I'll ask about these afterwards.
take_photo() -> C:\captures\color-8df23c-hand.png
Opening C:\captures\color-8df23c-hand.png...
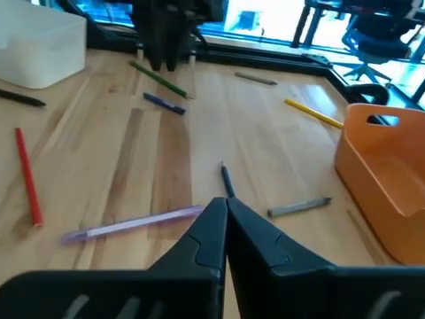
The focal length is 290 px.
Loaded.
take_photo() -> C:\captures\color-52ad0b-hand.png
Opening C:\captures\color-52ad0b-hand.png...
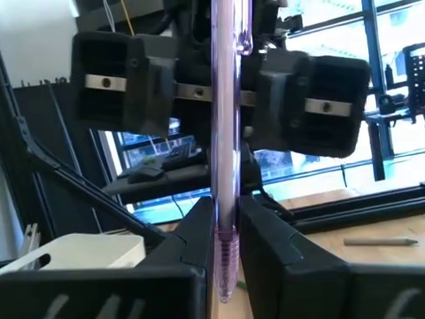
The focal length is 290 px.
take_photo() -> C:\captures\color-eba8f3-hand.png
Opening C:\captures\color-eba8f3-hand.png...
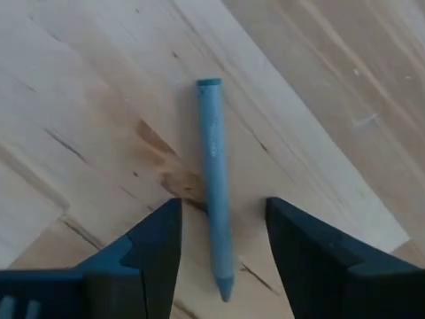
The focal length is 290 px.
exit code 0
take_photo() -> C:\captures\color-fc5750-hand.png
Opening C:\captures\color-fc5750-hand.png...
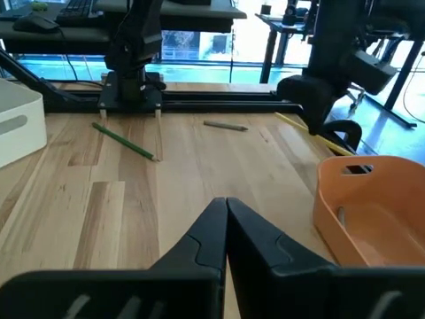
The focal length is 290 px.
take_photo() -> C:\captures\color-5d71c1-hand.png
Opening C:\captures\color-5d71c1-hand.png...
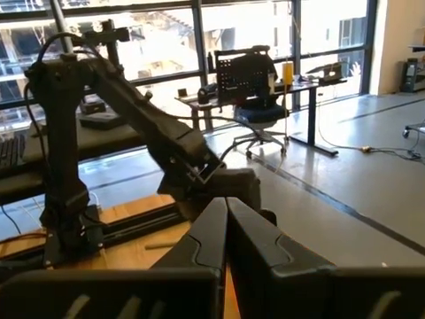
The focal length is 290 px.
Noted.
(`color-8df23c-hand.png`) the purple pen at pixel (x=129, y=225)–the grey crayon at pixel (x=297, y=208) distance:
0.18 meters
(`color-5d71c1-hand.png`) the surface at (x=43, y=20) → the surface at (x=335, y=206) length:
3.41 meters
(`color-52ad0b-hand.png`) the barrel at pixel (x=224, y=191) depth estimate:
0.10 meters
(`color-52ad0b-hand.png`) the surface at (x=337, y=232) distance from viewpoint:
0.46 meters
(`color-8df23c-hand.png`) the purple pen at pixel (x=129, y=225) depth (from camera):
0.26 meters
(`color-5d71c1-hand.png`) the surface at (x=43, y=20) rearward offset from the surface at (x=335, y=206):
0.71 meters
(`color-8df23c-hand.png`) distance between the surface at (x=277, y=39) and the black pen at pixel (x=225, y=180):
3.46 meters
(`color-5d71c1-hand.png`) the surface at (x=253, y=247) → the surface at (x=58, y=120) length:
0.50 meters
